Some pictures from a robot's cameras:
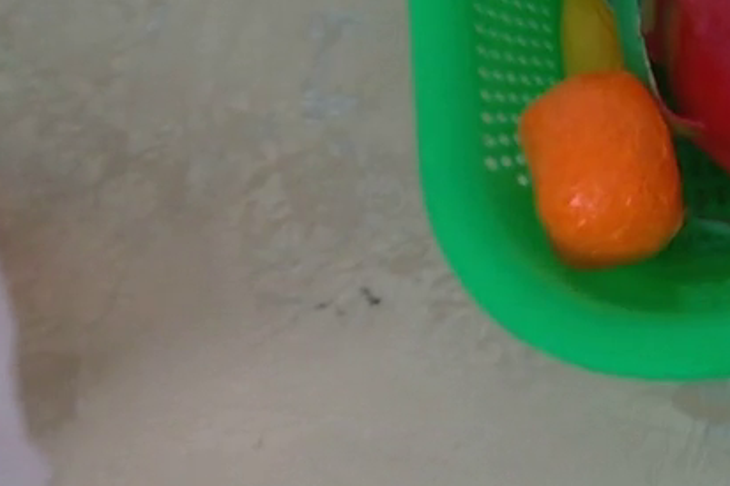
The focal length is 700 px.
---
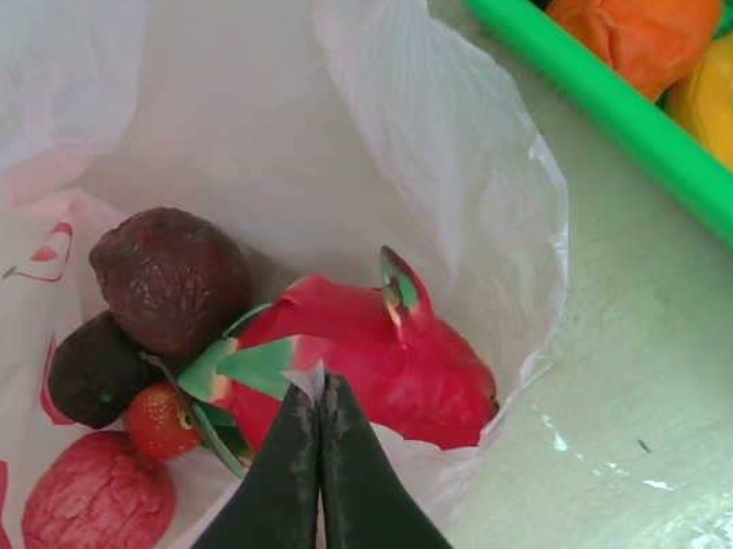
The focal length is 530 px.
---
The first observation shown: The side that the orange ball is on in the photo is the right.
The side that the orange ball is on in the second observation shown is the right.
